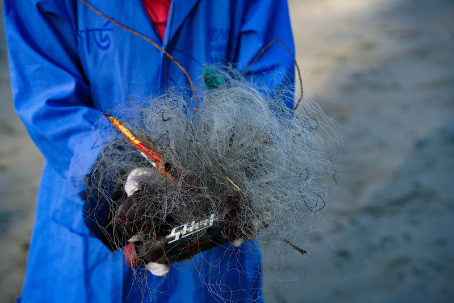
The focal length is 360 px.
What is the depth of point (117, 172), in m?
0.600
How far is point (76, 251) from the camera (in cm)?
67.6
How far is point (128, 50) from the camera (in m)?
0.721
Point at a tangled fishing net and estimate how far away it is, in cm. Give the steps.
Location: (226, 159)
Endpoints: (100, 157), (331, 162)
Size in the image = sqrt((331 - 100)^2 + (162 - 157)^2) = 231 px
True size: about 36.0 cm
Distance from the camera = focal length * true size / size in the image = 360 * 36.0 / 231 = 56.1 cm
